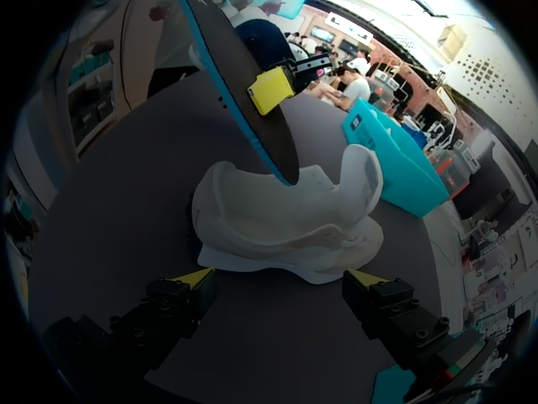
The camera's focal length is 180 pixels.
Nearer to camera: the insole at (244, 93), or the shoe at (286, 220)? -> That's the insole.
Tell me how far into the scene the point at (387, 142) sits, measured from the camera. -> I'd estimate 0.345 meters.
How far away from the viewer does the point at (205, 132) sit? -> 0.329 meters or so.
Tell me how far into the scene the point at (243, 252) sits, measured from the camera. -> Somewhere near 0.153 meters.
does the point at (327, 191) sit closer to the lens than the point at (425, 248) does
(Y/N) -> Y
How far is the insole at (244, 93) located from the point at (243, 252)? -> I get 0.126 meters.
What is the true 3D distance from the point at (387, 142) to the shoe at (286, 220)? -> 0.325 meters or so.
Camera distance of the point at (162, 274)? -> Somewhere near 0.168 meters.
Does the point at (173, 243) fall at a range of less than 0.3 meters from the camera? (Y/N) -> Y
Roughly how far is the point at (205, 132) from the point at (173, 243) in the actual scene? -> Around 0.246 meters.
